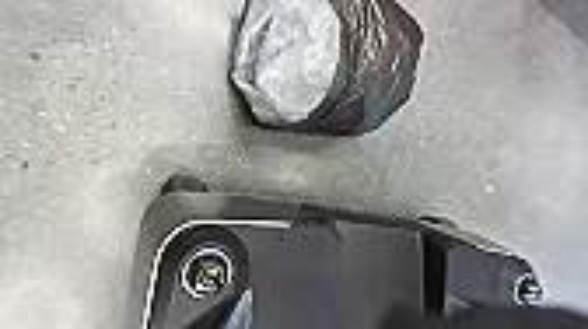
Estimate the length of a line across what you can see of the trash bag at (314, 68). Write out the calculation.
True span ~ 32.9 cm
Opposite edges: (232, 68), (414, 68)
Span in pixels = 414 - 232 = 182 px
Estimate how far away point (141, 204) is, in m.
0.598
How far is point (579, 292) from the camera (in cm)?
116.4
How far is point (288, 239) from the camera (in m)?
0.402
